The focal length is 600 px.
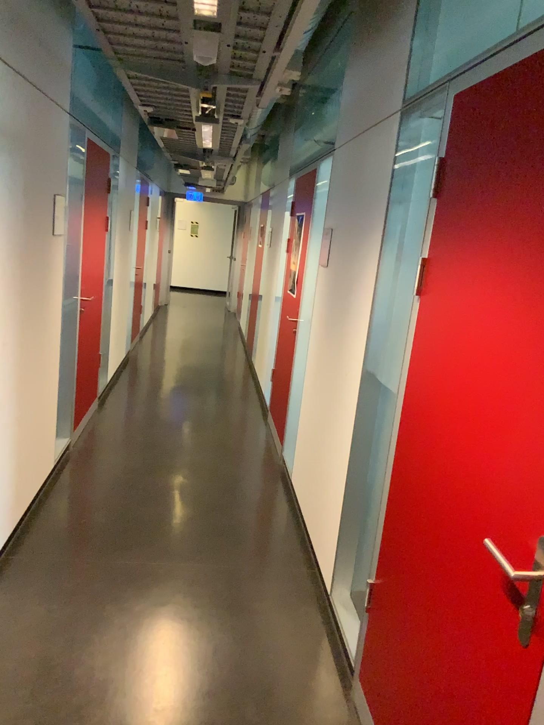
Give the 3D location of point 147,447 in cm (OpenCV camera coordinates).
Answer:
(-90, 68, 438)

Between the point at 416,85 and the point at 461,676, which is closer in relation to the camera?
the point at 461,676

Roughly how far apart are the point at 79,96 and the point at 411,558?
2.95 m

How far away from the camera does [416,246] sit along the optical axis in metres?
2.31

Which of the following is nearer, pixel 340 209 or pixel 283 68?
pixel 283 68

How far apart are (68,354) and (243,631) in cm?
213

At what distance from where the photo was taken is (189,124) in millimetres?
4051

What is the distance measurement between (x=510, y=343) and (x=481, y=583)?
56 cm

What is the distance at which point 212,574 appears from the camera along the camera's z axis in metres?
2.88

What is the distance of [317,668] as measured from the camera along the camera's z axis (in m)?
2.33

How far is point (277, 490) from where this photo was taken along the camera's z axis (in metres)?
3.92

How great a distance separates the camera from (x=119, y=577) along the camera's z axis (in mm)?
2770

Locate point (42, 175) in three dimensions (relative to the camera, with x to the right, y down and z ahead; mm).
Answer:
(-1067, -836, 2816)

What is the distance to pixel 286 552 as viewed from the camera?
3.17 meters

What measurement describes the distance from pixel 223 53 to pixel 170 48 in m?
0.22

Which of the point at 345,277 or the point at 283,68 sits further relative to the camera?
the point at 345,277

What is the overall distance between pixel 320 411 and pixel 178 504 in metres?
1.03

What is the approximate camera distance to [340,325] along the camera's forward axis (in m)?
3.21

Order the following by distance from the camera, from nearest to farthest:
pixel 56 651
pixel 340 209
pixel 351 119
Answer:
pixel 56 651 < pixel 351 119 < pixel 340 209

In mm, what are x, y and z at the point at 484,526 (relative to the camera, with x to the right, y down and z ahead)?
(498, 402, 1407)

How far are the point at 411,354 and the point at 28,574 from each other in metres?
1.99

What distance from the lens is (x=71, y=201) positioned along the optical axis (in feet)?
11.0

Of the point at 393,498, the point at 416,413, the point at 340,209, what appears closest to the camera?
the point at 416,413
